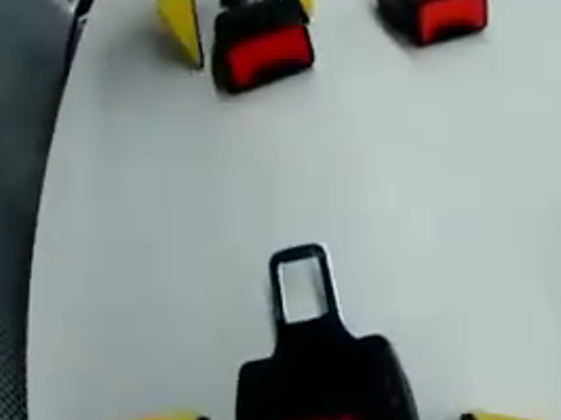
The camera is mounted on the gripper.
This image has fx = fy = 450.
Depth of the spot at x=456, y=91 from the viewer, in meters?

About 0.205m.

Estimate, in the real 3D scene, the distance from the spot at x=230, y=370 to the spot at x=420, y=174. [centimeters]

It's about 10.8cm.

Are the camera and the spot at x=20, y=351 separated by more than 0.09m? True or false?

true

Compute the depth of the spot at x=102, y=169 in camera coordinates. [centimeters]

I'd estimate 23.4cm.

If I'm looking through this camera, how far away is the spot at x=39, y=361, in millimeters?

It's about 168mm away.

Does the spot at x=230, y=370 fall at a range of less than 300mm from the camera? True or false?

true

